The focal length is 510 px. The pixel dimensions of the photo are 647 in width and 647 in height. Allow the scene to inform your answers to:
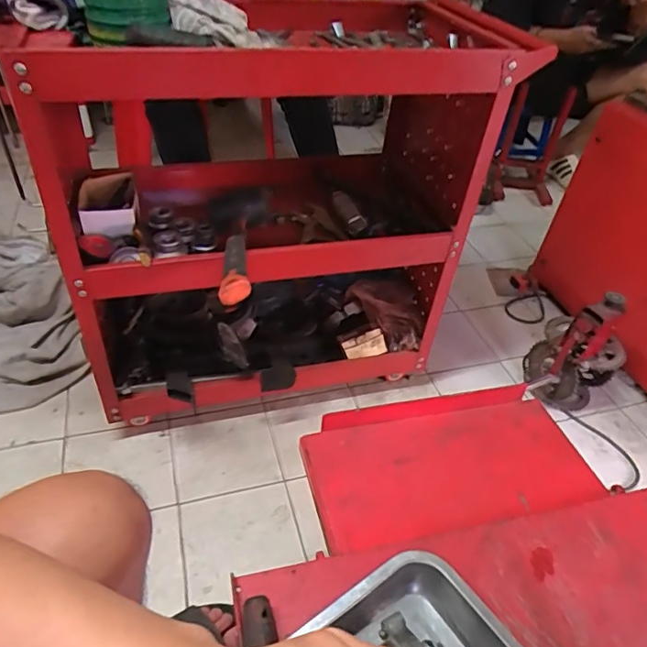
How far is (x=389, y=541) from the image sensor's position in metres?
0.56

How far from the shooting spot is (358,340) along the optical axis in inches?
41.77

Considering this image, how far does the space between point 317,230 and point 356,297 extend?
0.18 metres

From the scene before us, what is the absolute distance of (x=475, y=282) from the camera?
4.909 ft

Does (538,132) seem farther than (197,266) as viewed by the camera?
Yes

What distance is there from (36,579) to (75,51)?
0.48m

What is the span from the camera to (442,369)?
1.23 meters

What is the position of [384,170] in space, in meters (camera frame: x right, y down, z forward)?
(0.139, -0.347, 1.172)

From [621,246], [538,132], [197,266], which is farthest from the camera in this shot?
[538,132]

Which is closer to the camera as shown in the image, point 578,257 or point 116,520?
point 116,520

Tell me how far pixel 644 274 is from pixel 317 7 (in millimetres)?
976

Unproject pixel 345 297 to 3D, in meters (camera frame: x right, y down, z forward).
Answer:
(0.047, -0.057, 1.123)

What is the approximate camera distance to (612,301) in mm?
1002

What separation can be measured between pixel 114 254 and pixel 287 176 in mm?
439

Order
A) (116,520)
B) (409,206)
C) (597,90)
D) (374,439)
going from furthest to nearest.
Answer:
(597,90) > (409,206) > (374,439) > (116,520)

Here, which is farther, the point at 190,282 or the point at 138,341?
the point at 138,341

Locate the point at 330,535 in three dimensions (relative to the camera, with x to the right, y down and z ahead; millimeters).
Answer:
(8, 242, 577)

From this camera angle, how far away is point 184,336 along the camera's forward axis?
1.04 m

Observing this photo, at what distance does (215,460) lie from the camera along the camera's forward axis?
0.98 m

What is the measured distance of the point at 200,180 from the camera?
3.478 feet

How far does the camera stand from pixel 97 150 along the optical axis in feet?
5.87

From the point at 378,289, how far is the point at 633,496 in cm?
64.6

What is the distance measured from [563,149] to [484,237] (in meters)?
0.67
